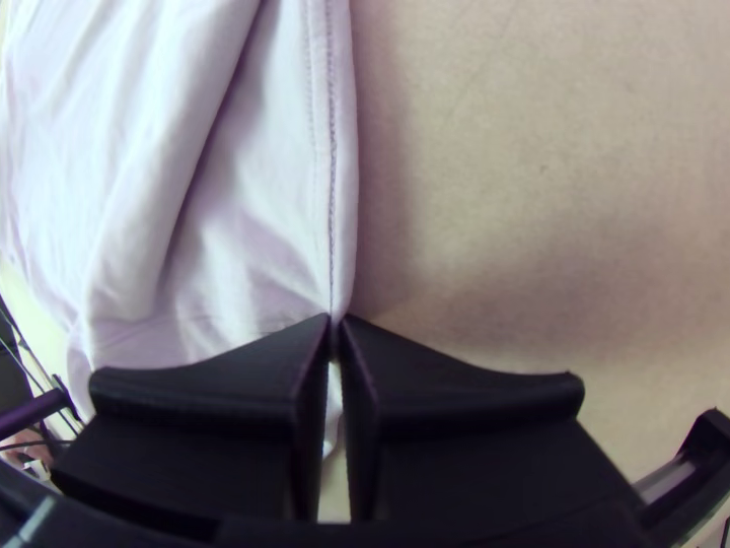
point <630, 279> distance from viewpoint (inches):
3.3
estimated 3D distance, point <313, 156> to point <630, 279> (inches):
4.1
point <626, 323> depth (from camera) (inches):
3.4
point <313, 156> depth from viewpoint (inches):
3.9
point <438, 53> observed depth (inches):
3.3
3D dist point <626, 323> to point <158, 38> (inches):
8.3
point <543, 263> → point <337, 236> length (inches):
2.5
